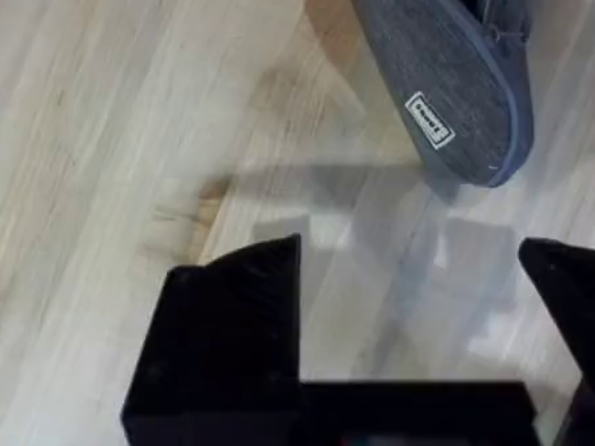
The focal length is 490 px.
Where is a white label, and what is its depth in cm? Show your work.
Location: (440, 134)
Opposite edges: (410, 97), (447, 143)
Apparent span = sqrt((447 - 410)^2 + (143 - 97)^2) = 59 px
Actual span ≈ 3.8 cm
Distance = focal length * actual span / apparent span = 490 * 3.8 / 59 = 31.6 cm
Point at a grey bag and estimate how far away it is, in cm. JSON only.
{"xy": [443, 20], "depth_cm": 26.8}
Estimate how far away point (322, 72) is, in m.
0.359
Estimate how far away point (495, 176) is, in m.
0.307
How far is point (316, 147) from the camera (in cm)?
35.8
